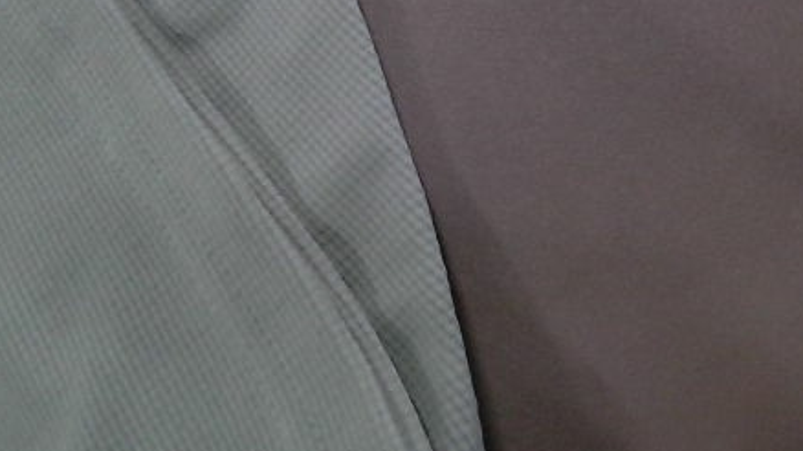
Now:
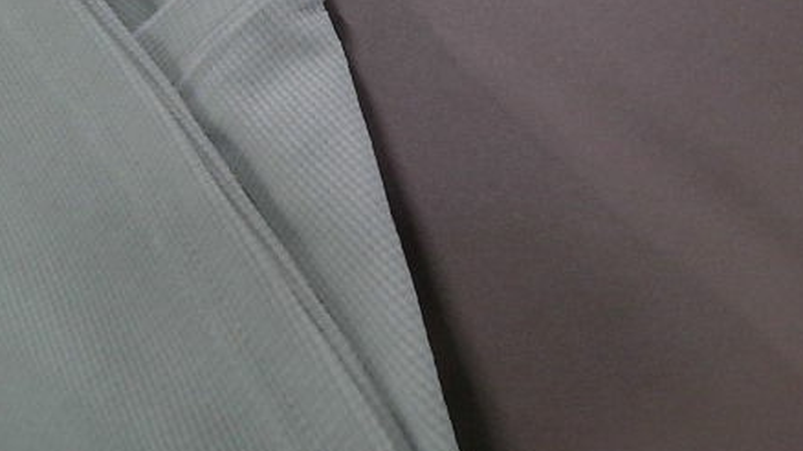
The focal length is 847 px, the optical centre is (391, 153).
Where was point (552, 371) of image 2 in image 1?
[581, 337]
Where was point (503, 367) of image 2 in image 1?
[518, 332]
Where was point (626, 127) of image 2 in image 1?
[678, 32]
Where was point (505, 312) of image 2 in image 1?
[521, 263]
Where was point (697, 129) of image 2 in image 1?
[770, 34]
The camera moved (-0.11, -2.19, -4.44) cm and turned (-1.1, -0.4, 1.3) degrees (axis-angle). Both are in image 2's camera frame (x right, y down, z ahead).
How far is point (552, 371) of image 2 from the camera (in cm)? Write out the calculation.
Match in image 1: (581, 337)
Lens distortion: small
With the camera's turn undone = (581, 337) rotated by (1.1, 0.4, -1.3) degrees = (590, 316)
Parallax in y = 316 - 371 = -55 px
Pixels from centre = 316 - 153 = 163 px
Depth = (focal length * move down - pixels from centre * move ahead) / parallax = (847 * (-2.19) - 163 * (-4.44)) / (-55) = (-1854.93 - (-723.72)) / (-55) = -1131.21 / (-55) = 20.6 cm
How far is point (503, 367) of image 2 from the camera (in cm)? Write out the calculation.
Match in image 1: (518, 332)
Lens distortion: small
With the camera's turn undone = (518, 332) rotated by (1.1, 0.4, -1.3) degrees = (527, 312)
Parallax in y = 312 - 367 = -55 px
Pixels from centre = 312 - 153 = 159 px
Depth = (focal length * move down - pixels from centre * move ahead) / parallax = (847 * (-2.19) - 159 * (-4.44)) / (-55) = (-1854.93 - (-705.96)) / (-55) = -1148.97 / (-55) = 20.9 cm
